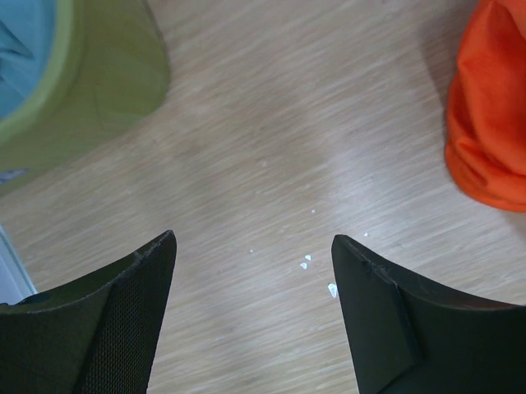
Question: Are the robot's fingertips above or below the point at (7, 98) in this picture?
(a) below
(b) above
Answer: a

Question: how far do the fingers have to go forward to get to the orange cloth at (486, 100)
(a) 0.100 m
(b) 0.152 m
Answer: b

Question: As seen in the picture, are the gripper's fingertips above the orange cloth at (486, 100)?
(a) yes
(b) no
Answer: b

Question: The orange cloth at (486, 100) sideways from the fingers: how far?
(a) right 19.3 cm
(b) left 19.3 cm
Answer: a

